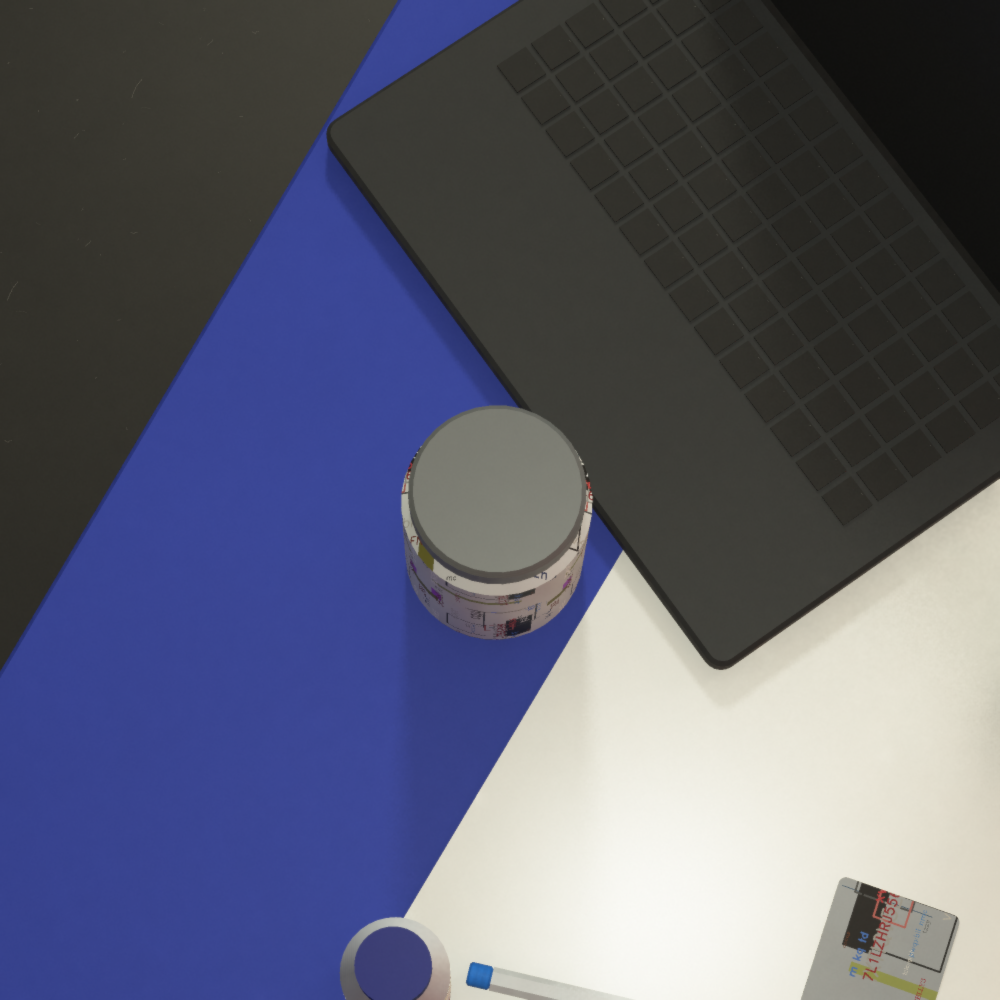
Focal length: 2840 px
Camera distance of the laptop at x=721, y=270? 4.2 feet
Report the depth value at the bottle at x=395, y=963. 3.6 feet
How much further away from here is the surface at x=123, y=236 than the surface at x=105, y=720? 3.1 feet
